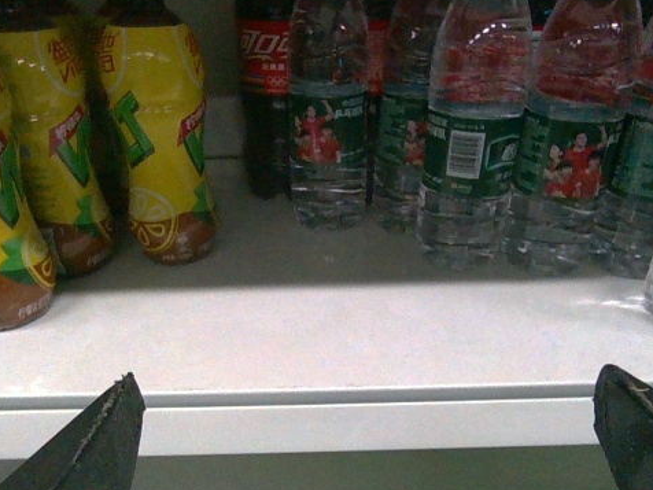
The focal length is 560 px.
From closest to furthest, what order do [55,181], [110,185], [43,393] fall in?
[43,393]
[55,181]
[110,185]

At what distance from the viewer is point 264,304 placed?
379 mm

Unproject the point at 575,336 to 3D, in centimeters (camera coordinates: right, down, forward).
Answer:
(15.7, 5.9, 35.0)

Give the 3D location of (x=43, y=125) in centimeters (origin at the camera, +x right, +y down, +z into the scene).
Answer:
(-17.6, -7.4, 34.5)

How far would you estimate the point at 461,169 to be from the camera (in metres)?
0.38

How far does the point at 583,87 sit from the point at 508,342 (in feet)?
0.54

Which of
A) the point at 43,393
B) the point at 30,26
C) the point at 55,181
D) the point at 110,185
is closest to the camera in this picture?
the point at 43,393

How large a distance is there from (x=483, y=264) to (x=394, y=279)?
0.07m

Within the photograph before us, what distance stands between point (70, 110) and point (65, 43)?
0.131 feet

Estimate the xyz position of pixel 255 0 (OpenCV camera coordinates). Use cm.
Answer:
(-5.7, -19.4, 45.1)

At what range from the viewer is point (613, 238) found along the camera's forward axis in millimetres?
405

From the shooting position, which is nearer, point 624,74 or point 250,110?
point 624,74

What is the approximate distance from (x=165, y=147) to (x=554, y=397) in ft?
0.95

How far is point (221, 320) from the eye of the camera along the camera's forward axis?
0.36m

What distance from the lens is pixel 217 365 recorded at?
321 millimetres

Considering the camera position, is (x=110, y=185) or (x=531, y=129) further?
(x=110, y=185)

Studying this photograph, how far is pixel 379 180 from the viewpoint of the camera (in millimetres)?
472

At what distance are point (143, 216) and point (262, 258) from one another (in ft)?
0.31

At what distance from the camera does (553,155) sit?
0.37 meters

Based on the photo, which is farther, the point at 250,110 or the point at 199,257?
the point at 250,110

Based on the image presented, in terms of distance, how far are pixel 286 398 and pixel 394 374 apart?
0.06m

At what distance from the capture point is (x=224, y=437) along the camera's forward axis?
0.30 metres

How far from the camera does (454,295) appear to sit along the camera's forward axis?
39.2cm
